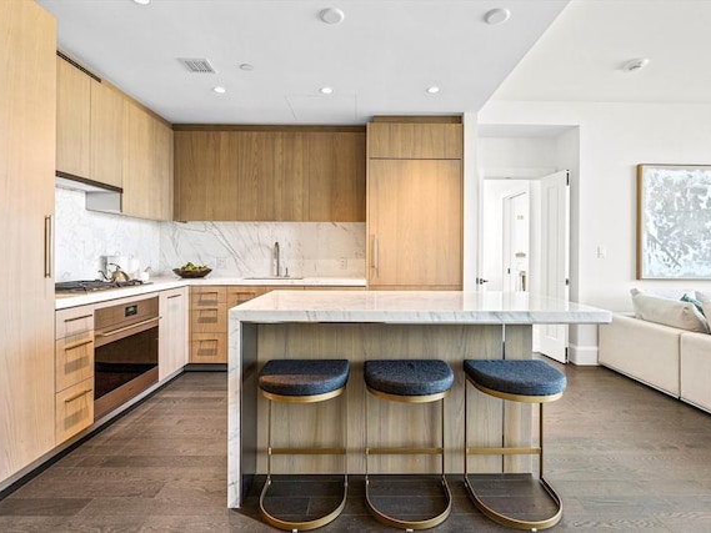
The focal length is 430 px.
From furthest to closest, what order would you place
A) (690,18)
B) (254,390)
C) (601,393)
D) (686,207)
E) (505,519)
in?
1. (686,207)
2. (601,393)
3. (690,18)
4. (254,390)
5. (505,519)

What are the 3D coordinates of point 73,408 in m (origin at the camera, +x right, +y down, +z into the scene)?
(-1.56, 0.79, 2.40)

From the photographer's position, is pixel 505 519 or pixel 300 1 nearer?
pixel 505 519

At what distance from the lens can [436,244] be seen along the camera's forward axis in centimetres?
401

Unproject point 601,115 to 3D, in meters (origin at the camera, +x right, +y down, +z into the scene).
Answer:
(2.50, -1.53, 4.29)

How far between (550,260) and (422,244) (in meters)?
1.61

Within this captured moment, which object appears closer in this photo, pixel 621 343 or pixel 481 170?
pixel 621 343

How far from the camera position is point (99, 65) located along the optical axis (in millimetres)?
3018

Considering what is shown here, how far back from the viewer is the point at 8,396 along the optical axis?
1958 mm

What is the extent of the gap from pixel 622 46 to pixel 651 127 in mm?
1519

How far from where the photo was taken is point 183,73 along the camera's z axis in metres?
3.14

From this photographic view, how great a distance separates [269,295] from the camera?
240cm

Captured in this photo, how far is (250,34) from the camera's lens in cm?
259

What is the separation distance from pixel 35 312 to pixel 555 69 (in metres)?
4.04

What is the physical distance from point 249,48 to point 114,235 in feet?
6.89

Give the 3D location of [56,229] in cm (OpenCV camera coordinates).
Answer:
(-211, -26, 306)

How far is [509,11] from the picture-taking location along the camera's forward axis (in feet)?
7.47

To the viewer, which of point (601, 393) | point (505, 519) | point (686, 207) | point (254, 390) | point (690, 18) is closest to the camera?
point (505, 519)

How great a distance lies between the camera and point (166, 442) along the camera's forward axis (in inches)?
103

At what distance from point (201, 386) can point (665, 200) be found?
4814 mm

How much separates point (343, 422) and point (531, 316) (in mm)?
1071

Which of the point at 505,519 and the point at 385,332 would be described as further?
the point at 385,332

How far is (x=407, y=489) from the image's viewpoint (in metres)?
2.05
